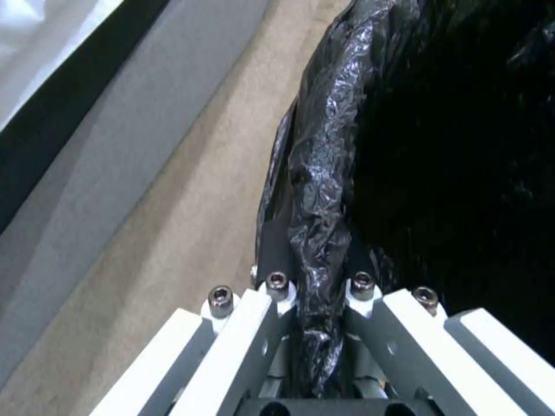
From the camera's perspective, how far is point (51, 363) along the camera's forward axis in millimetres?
424

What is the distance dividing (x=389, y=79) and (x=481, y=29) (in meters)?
0.062

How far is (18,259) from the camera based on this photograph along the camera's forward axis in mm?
365

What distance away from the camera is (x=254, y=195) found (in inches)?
20.40

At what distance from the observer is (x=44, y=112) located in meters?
0.284

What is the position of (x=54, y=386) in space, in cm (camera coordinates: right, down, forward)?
(-33.0, 19.3, 41.1)

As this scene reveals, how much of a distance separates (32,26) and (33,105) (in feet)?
0.209

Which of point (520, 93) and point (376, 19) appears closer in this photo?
point (376, 19)

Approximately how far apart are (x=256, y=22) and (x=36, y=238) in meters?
0.550

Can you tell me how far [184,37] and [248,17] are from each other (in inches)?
8.41

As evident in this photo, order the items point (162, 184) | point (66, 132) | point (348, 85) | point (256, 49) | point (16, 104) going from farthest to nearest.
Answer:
point (256, 49)
point (162, 184)
point (66, 132)
point (16, 104)
point (348, 85)

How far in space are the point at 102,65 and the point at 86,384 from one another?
0.337 metres

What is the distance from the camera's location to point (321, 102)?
121 millimetres

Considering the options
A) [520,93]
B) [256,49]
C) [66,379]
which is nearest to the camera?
[520,93]

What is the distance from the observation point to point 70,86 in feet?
1.002

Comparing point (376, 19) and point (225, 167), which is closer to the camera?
point (376, 19)

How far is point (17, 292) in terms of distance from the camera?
380mm

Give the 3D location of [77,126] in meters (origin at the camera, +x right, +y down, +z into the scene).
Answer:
(-0.248, -0.077, 0.344)

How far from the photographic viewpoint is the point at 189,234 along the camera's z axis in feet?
1.620

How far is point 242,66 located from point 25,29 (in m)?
0.466

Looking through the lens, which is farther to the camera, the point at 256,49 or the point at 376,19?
the point at 256,49

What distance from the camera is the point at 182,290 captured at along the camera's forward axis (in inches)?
18.00

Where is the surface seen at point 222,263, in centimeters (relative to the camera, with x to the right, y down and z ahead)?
(-9.4, 6.6, 47.0)
